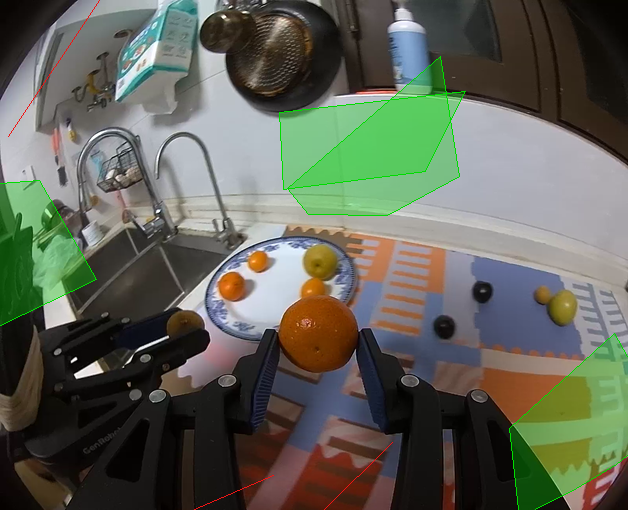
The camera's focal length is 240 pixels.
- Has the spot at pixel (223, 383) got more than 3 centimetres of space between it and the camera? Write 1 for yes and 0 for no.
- 1
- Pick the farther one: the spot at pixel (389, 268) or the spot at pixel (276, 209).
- the spot at pixel (276, 209)
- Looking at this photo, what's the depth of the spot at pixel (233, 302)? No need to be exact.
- 33 centimetres
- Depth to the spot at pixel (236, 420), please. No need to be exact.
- 6 centimetres
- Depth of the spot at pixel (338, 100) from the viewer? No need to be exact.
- 32 centimetres
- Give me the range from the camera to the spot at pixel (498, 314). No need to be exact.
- 25 centimetres
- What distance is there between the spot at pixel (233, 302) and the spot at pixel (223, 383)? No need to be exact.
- 27 centimetres
